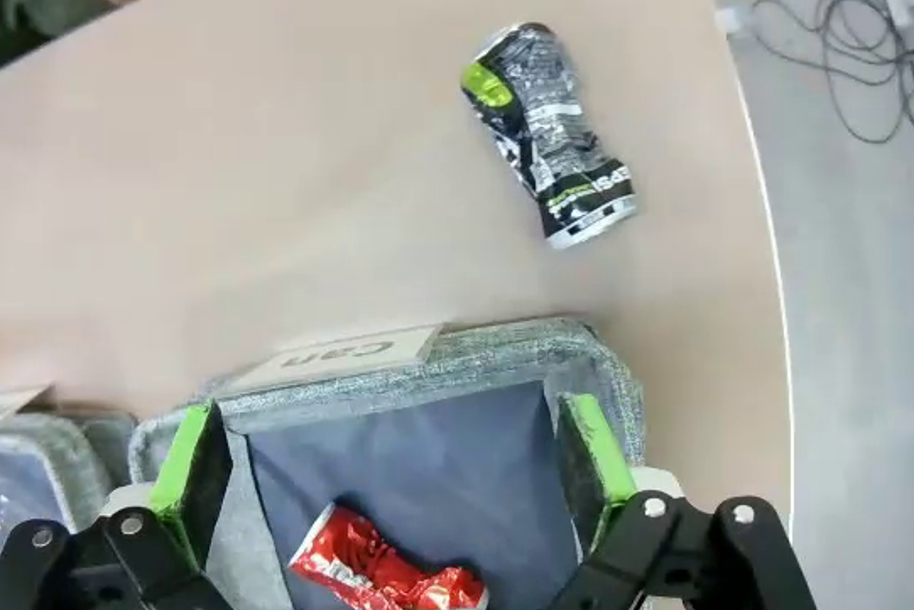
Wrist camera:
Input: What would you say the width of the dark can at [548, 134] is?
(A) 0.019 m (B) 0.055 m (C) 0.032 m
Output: B
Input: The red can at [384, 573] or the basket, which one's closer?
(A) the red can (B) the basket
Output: B
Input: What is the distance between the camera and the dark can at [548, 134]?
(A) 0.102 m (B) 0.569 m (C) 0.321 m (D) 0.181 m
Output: C
